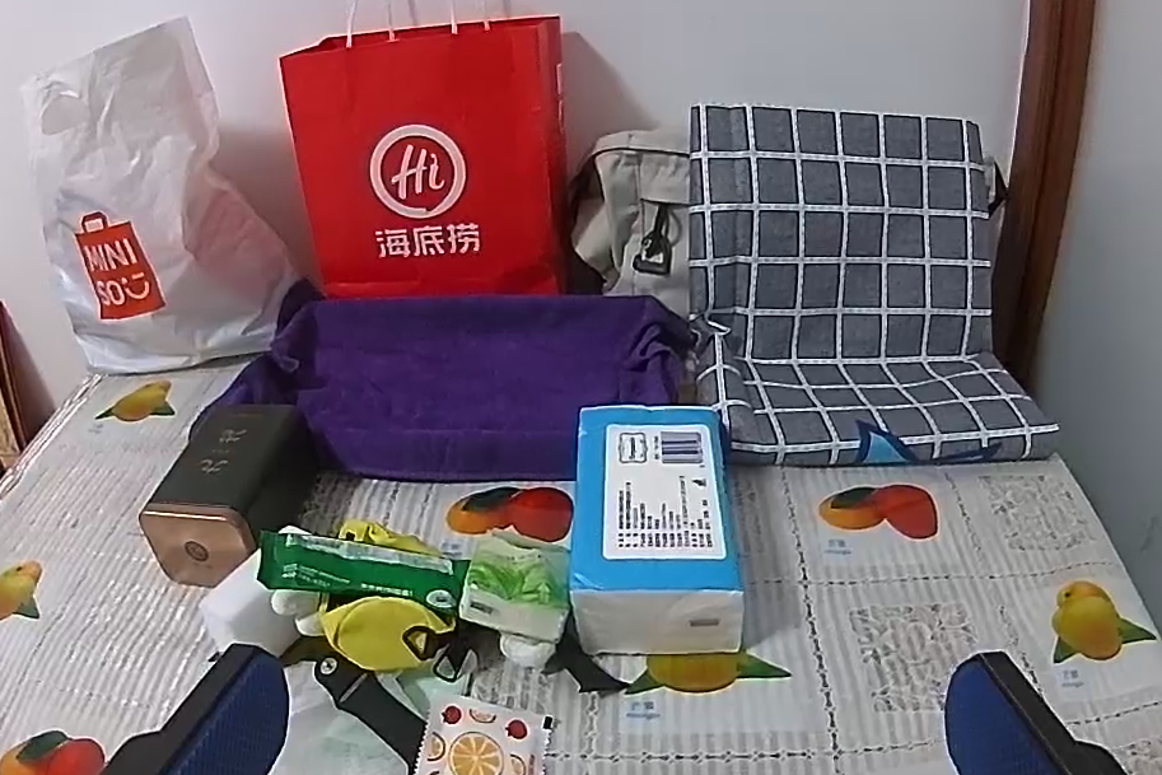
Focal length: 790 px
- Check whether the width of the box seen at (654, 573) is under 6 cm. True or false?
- False.
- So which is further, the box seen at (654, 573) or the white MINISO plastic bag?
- Probably the white MINISO plastic bag.
